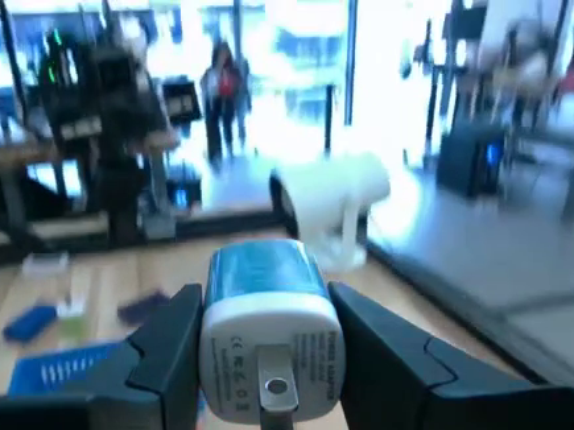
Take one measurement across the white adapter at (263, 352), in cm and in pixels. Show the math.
True size ≈ 2.9 cm
Opposite edges: (199, 352), (343, 352)
Size in pixels = 343 - 199 = 144 px
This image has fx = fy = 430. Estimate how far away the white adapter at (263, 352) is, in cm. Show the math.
Distance = focal length · true size / size in pixels = 430 · 2.9 / 144 = 8.7 cm
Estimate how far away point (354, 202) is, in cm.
59.6
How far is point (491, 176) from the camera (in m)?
3.119
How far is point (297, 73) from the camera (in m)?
3.842
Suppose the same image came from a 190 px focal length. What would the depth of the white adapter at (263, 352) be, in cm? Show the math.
Distance = focal length · true size / size in pixels = 190 · 2.9 / 144 = 3.8 cm
